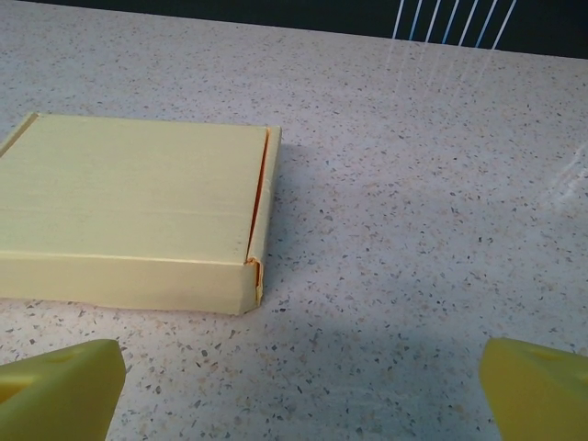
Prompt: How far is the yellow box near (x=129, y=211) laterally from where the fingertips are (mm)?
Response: It comes to 80 mm left.

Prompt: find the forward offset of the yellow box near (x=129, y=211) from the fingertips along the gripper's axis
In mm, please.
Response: Still 85 mm.

